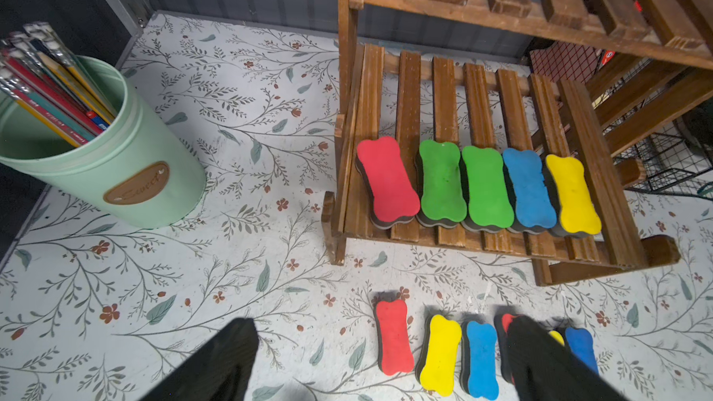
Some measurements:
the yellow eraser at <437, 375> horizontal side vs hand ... right
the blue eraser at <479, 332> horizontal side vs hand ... right
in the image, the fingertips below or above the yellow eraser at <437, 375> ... above
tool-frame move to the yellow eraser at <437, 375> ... 66 mm to the right, 225 mm down, 108 mm forward
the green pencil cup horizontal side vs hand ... left
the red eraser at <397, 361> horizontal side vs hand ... right
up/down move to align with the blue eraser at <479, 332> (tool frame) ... 207 mm down
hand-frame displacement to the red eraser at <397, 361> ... 22 mm to the right, 212 mm down, 114 mm forward
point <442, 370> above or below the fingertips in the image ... below
